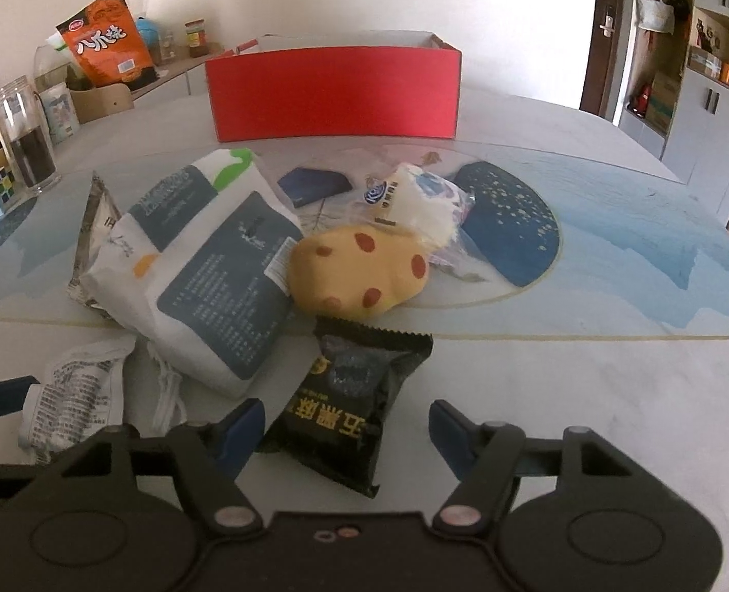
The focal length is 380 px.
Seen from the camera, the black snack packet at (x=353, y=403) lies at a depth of 14.5 centimeters.
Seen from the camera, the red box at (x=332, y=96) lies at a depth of 37.0 centimeters.
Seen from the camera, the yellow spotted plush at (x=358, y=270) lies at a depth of 17.8 centimeters.
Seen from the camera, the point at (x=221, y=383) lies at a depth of 16.4 centimeters.
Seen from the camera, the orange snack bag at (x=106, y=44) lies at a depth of 55.4 centimeters.
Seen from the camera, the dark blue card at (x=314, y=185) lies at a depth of 32.1 centimeters.
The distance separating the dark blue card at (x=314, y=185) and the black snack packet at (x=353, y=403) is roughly 22.7 centimeters.
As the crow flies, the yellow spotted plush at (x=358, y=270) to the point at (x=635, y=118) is 308.1 centimeters.
